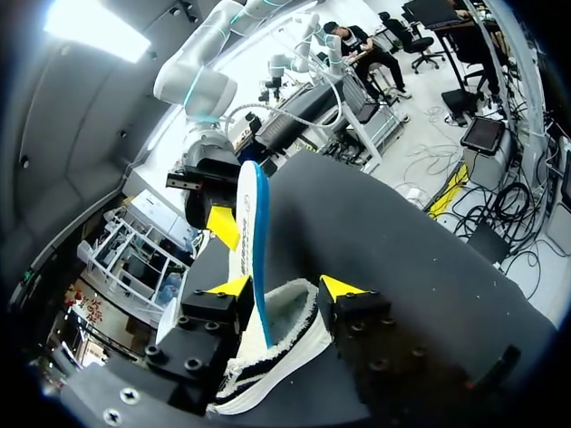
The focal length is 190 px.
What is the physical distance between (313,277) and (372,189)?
151 millimetres

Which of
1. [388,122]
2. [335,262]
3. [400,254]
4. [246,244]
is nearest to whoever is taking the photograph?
[246,244]

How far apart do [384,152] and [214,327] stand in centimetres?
178.6

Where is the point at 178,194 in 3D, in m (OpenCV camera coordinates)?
(-2.746, -0.482, 4.338)

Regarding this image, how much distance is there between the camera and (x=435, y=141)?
107.7cm

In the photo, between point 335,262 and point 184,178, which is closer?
point 184,178

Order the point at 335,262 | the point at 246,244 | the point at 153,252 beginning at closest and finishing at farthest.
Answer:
1. the point at 246,244
2. the point at 335,262
3. the point at 153,252

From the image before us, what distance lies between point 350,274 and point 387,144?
66.62 inches

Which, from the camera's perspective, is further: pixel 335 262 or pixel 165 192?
pixel 165 192

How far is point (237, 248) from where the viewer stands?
16.4 cm

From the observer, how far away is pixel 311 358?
6.28 inches

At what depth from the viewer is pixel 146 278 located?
232.4 cm

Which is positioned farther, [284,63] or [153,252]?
[153,252]

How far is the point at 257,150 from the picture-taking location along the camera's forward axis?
382.0 centimetres

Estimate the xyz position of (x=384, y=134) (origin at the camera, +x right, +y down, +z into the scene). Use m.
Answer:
(0.879, -0.698, 1.429)

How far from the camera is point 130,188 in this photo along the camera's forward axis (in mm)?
3481

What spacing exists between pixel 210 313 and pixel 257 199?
76 millimetres

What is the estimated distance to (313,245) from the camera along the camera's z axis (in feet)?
0.93

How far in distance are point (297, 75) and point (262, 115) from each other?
121.2cm

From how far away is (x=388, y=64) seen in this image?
4.863ft

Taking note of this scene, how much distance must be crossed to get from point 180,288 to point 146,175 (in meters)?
2.87

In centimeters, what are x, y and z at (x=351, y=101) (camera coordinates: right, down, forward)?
(60.7, -104.0, 147.4)

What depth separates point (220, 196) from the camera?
20.1cm
